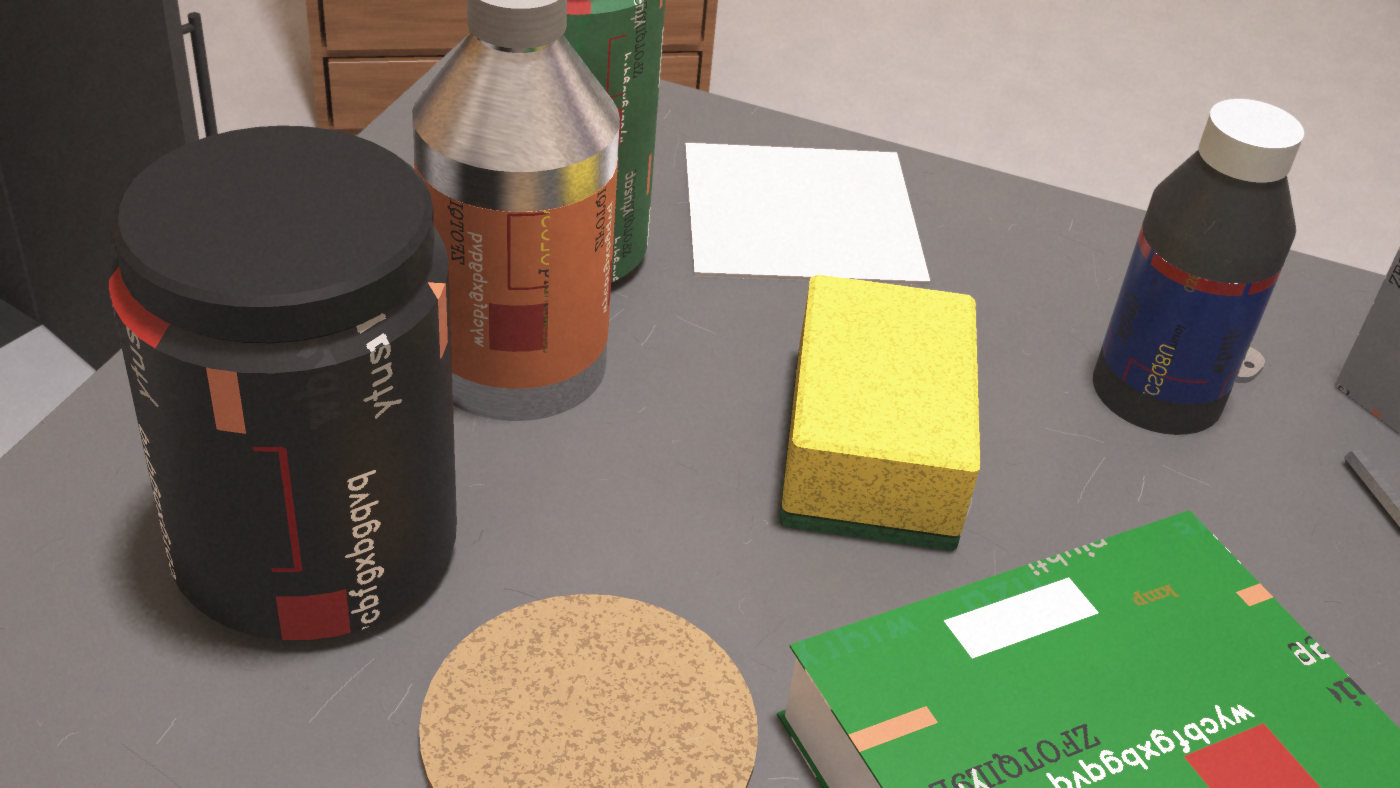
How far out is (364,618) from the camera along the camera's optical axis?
0.447 m

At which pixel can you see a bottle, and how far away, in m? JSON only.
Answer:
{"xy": [522, 209], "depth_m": 0.473}

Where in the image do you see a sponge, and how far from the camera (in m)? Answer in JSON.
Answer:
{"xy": [883, 414], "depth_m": 0.490}

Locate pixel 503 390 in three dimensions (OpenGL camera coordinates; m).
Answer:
(-0.067, 0.001, -0.522)

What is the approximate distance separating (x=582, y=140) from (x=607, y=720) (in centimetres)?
17.5

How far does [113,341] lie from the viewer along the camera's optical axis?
171.5 cm

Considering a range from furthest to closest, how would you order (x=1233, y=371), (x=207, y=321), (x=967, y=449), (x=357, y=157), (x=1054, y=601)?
(x=1233, y=371) → (x=967, y=449) → (x=1054, y=601) → (x=357, y=157) → (x=207, y=321)

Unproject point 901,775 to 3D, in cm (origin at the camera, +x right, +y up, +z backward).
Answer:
(5.2, -9.9, -39.5)

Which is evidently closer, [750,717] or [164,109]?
[750,717]

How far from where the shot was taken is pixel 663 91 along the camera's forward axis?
0.707m

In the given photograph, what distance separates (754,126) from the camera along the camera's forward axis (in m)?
0.690

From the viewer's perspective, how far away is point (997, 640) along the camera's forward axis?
0.432 m

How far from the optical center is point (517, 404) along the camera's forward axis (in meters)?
0.526

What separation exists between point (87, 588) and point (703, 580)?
187mm

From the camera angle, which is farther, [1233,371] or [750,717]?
[1233,371]

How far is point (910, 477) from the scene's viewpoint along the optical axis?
48.1 centimetres

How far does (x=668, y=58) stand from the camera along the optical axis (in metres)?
2.223

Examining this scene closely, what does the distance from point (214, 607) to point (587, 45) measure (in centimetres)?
21.7

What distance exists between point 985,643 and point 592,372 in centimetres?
17.7
